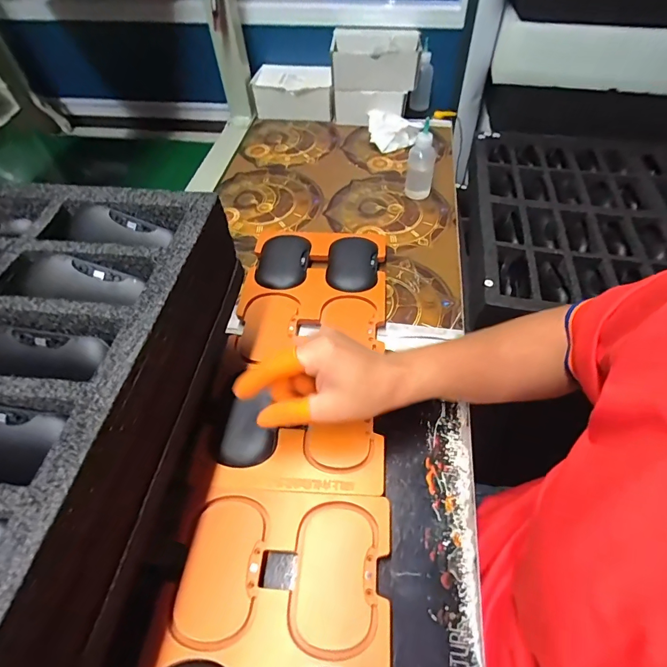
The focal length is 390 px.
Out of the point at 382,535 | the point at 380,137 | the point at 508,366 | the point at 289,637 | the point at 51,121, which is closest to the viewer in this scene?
the point at 289,637

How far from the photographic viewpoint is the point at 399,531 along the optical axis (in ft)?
0.977

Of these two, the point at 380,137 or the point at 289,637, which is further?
the point at 380,137

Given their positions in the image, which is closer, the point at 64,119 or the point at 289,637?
the point at 289,637

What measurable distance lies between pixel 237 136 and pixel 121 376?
2.053 ft

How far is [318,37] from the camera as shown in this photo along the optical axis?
0.732 metres

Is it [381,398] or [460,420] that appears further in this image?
[460,420]

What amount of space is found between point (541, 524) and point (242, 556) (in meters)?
0.200

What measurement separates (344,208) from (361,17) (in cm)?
41.6

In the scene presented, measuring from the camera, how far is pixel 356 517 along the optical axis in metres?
0.289

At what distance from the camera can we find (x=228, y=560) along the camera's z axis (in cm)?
27.7

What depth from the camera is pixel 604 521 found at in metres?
0.187

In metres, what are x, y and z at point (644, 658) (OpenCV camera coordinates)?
(0.126, 0.131, 0.152)

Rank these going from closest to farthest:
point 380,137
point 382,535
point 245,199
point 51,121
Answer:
1. point 382,535
2. point 245,199
3. point 380,137
4. point 51,121

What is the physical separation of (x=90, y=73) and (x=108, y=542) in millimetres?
931

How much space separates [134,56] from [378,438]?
858 mm

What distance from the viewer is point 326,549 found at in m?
0.279

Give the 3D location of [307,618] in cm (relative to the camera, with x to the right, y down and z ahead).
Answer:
(-1.6, 18.5, 25.6)

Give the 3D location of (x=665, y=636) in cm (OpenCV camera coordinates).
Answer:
(13.2, 12.0, 14.9)

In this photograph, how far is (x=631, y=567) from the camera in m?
0.169

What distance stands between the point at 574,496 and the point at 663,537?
0.048 metres

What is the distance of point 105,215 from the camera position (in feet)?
0.941

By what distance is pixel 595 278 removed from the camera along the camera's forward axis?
492 millimetres
